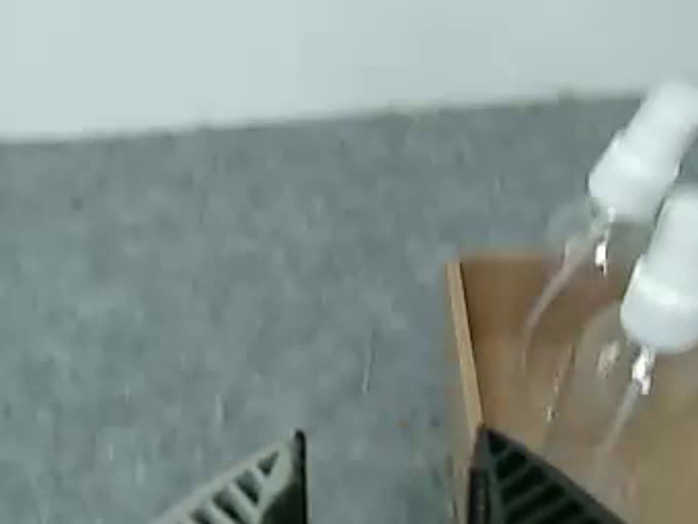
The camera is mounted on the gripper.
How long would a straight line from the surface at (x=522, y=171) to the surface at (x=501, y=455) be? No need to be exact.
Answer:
Approximately 31 centimeters.
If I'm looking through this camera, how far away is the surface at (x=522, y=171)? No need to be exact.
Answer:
Approximately 41 centimeters.
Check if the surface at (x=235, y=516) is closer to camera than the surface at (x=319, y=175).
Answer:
Yep.
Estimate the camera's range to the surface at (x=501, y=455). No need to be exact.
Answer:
Approximately 12 centimeters.
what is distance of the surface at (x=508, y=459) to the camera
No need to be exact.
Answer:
Approximately 12 centimeters.
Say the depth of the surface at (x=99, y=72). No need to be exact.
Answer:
Approximately 47 centimeters.
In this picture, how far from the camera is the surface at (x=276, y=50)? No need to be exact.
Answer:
Approximately 47 centimeters.
